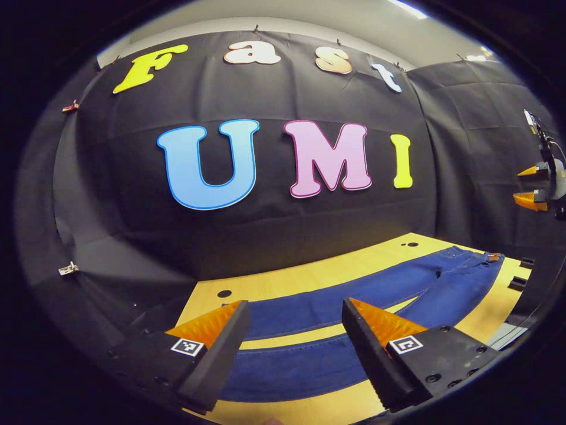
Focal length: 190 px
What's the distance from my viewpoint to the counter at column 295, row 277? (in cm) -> 59.4 cm.
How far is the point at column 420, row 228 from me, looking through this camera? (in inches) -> 29.2 in.
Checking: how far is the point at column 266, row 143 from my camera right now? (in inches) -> 20.5 in.
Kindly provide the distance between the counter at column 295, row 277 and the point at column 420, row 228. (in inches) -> 26.2 in.
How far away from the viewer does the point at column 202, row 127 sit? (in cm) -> 46.6 cm.
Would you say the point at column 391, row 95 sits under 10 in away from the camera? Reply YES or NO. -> NO.
